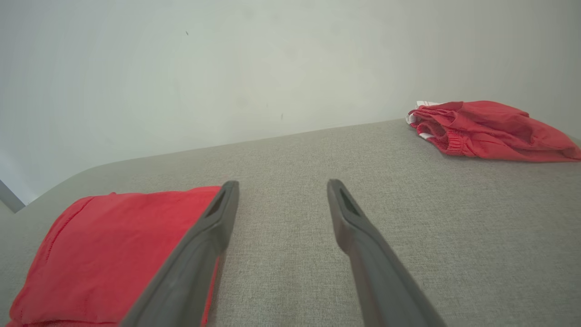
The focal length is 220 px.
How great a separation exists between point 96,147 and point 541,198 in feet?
3.517

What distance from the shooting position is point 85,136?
0.727 m

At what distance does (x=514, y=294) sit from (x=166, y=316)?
217mm

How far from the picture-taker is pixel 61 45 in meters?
0.585

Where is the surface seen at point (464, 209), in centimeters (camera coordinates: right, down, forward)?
(16.9, 2.8, 21.4)

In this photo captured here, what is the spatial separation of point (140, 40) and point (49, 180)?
0.743 m

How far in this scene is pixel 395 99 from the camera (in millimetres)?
572

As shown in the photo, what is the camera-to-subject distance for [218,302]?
0.184 m

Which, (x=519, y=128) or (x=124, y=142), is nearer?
(x=519, y=128)

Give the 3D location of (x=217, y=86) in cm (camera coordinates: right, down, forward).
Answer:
(-20.2, -25.9, 60.3)

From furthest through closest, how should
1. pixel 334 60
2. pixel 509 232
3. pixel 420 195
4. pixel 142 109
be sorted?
pixel 142 109
pixel 334 60
pixel 420 195
pixel 509 232

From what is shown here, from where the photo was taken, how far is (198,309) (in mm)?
66

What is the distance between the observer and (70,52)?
59.4 centimetres

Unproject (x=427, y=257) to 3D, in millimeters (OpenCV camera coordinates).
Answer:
(113, 63, 182)

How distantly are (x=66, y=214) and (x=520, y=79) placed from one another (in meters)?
0.919

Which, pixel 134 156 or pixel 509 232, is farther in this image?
pixel 134 156

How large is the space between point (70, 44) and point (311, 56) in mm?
671

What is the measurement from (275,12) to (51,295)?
61.4 cm

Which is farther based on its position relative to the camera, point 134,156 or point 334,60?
point 134,156

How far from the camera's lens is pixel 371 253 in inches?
2.78

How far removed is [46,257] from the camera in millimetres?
216

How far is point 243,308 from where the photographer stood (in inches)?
6.95

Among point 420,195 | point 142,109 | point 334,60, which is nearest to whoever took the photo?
point 420,195
